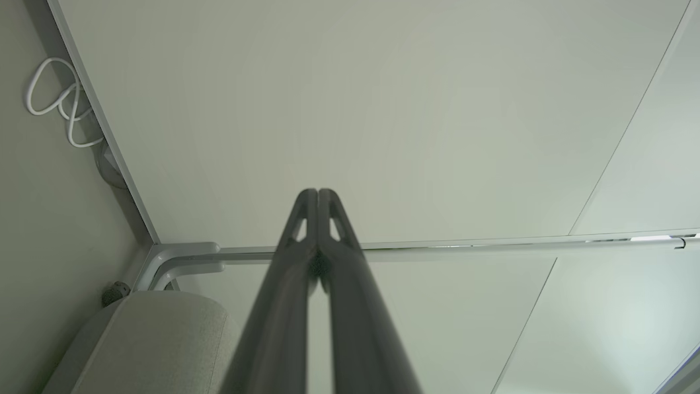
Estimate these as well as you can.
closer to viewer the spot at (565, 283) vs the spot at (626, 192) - The spot at (626, 192)
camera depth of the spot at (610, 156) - 32.0 in
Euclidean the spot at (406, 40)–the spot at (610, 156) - 23.5 in
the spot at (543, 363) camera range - 54.7 in
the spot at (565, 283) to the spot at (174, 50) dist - 49.5 in
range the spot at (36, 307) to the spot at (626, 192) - 54.2 in
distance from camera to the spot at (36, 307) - 22.1 in
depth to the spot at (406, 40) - 24.1 in
